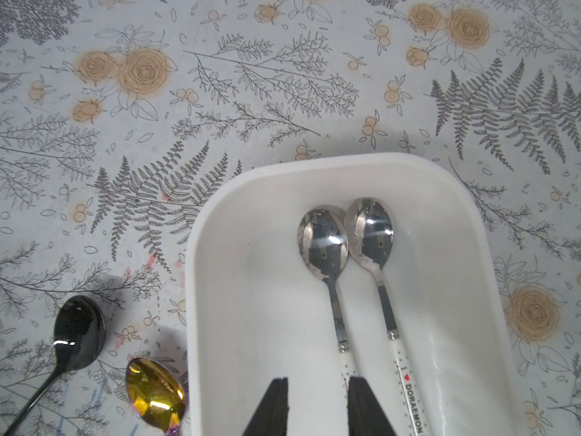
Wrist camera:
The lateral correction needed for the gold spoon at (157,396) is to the left.
